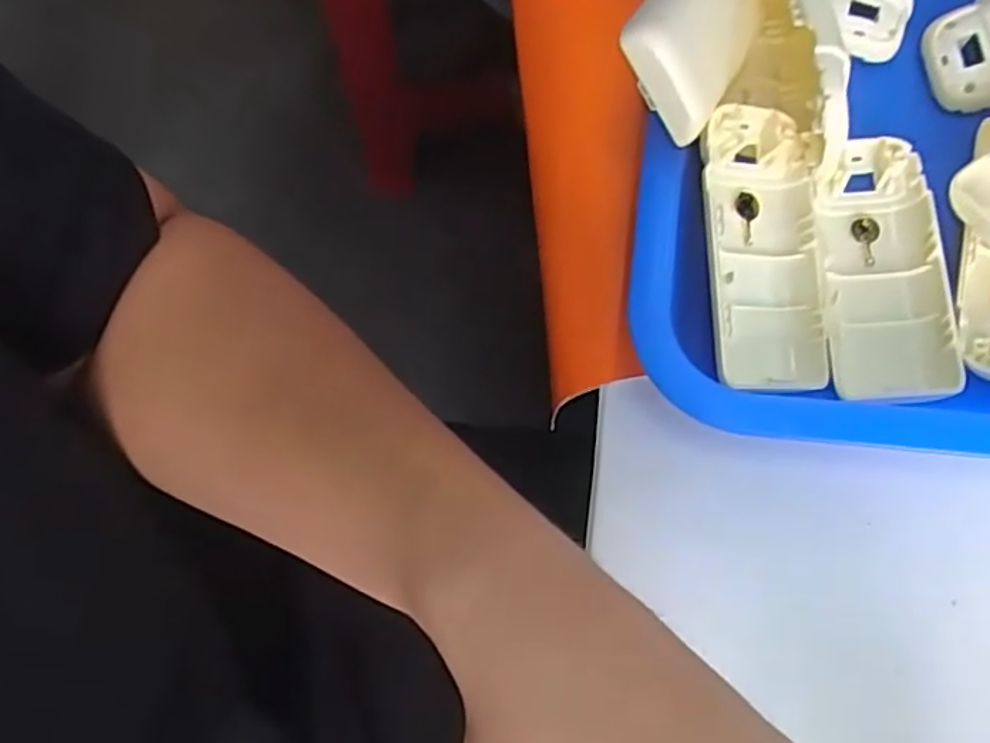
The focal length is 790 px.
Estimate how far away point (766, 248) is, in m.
0.279
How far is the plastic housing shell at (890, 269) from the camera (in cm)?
30.4
